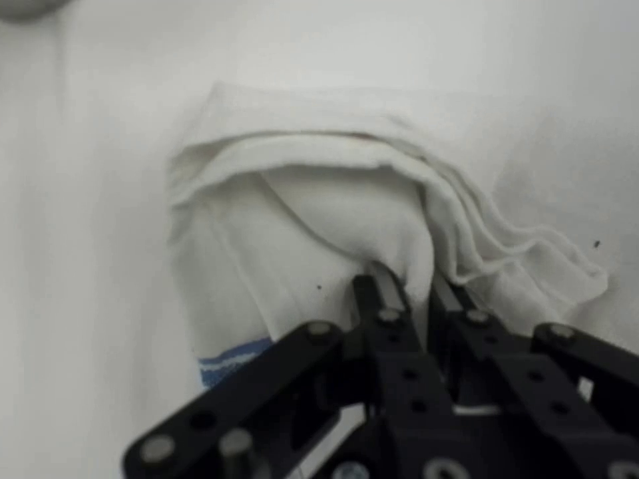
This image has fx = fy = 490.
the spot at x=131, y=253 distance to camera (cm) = 20.0
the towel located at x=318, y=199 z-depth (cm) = 16.9
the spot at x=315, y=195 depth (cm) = 16.9
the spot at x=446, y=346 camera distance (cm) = 13.8
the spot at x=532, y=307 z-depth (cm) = 16.4
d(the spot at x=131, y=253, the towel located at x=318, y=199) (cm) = 8.6
